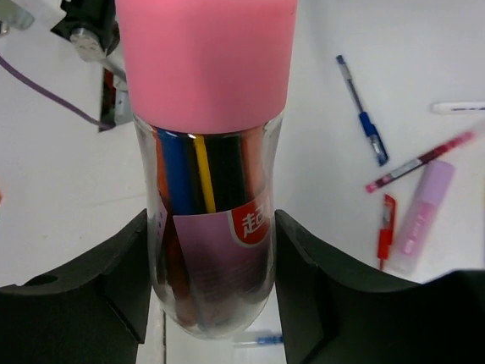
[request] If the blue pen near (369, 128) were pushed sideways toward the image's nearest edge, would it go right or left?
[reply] right
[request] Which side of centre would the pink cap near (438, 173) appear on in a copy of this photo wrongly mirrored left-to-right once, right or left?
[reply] left
